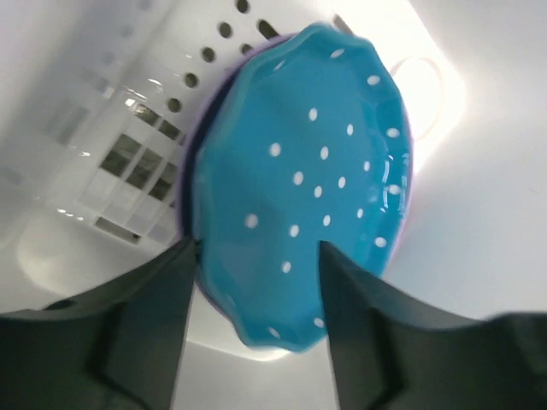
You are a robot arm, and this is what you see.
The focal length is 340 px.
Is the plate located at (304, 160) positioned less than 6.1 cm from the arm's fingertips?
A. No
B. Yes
A

